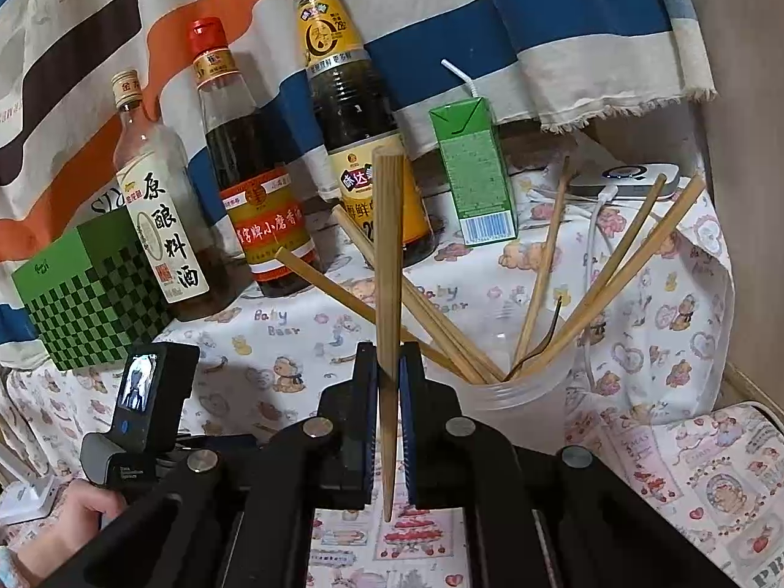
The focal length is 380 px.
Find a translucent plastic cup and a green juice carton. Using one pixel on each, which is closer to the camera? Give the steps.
Translucent plastic cup: at (517, 400), depth ≈ 19.1 cm
Green juice carton: at (472, 175), depth ≈ 26.1 cm
Depths: 19.1 < 26.1
Closer: translucent plastic cup
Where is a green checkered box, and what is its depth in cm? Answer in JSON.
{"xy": [92, 284], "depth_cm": 26.3}
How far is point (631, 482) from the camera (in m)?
0.170
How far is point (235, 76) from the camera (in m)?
0.277
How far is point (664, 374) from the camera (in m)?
0.291
